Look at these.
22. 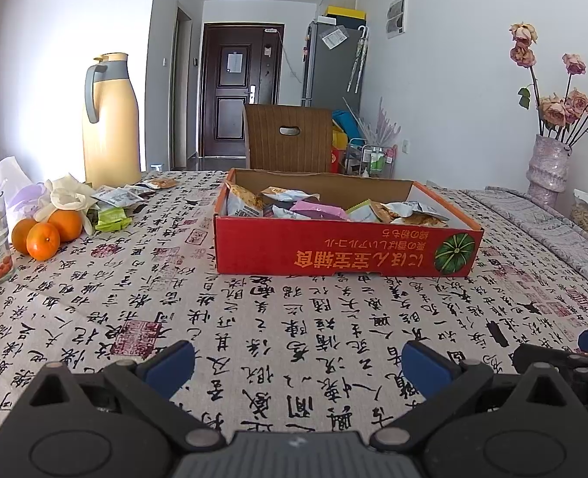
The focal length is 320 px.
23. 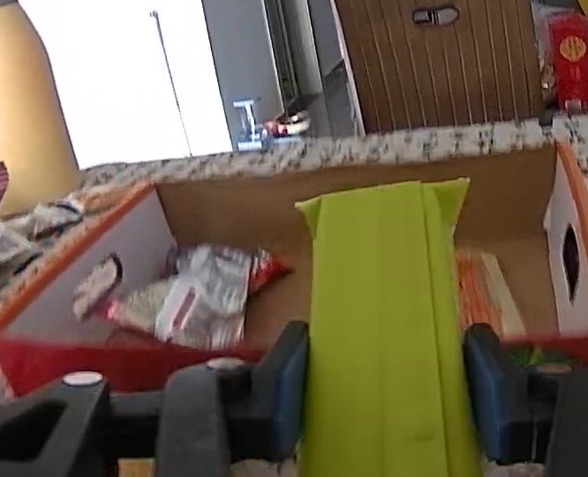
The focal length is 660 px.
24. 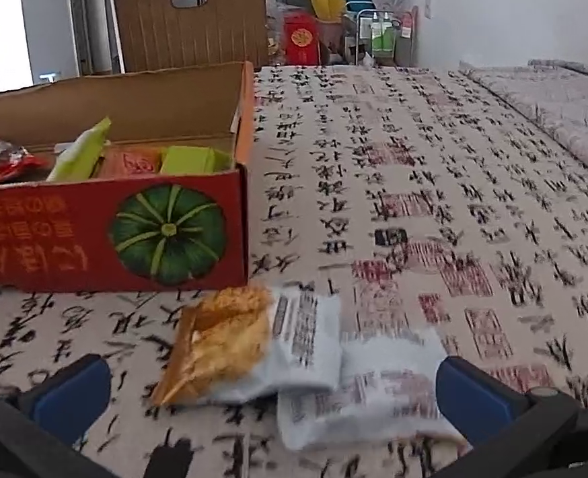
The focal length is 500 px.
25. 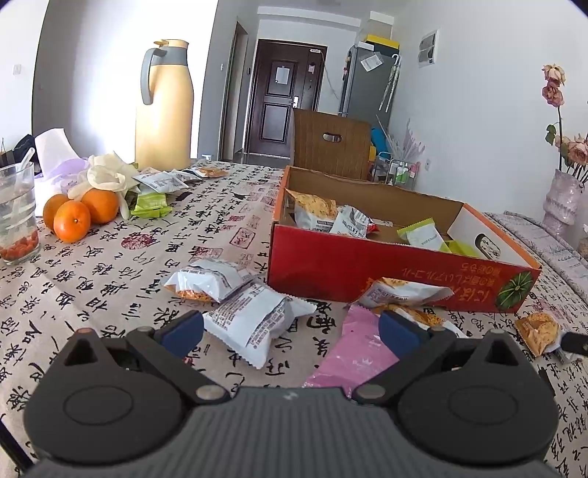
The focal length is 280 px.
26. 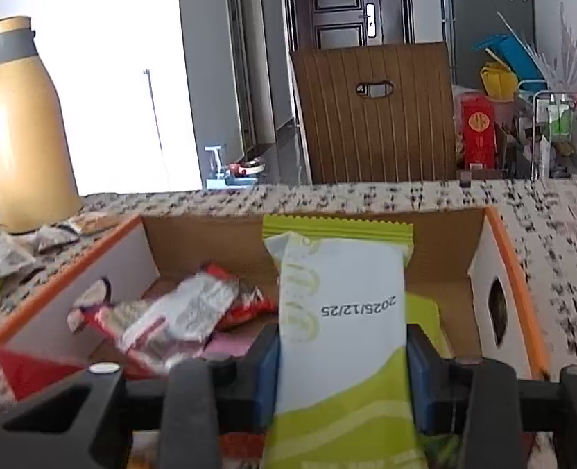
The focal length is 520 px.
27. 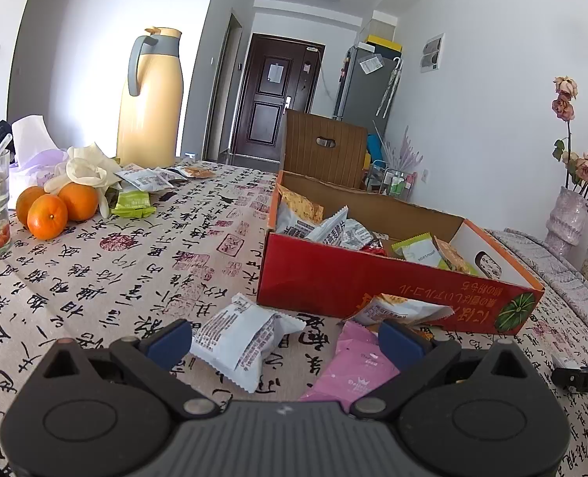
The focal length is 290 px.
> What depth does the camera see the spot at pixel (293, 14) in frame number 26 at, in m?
4.614 meters
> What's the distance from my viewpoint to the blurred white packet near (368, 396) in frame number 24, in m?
0.181 meters
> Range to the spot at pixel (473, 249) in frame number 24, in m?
0.297 meters
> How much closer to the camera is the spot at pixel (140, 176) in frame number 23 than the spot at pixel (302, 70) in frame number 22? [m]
3.578 meters
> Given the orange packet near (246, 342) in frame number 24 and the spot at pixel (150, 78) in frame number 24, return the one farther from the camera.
the spot at pixel (150, 78) in frame number 24
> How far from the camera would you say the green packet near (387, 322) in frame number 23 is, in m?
0.132 meters
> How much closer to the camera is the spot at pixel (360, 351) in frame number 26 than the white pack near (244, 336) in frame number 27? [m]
0.055 meters
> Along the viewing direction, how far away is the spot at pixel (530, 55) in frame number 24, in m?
1.090 meters
